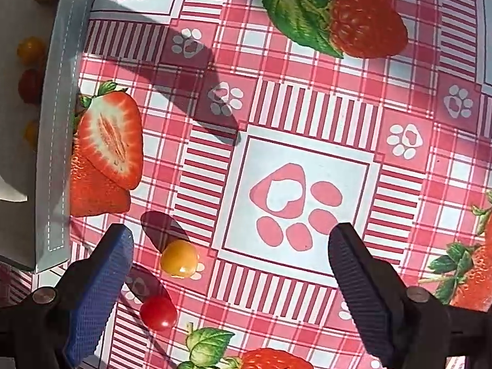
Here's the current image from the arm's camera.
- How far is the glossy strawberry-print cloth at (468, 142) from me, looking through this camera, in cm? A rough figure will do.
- The glossy strawberry-print cloth at (468, 142) has a depth from the camera of 15 centimeters.
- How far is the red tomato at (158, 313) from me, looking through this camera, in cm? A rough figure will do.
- The red tomato at (158, 313) has a depth from the camera of 17 centimeters.
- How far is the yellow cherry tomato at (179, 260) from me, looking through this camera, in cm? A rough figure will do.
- The yellow cherry tomato at (179, 260) has a depth from the camera of 16 centimeters.
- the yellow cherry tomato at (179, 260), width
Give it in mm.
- The real-world width of the yellow cherry tomato at (179, 260) is close to 20 millimeters.
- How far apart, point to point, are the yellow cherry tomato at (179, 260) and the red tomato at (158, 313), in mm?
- The distance of the yellow cherry tomato at (179, 260) from the red tomato at (158, 313) is about 37 millimeters.
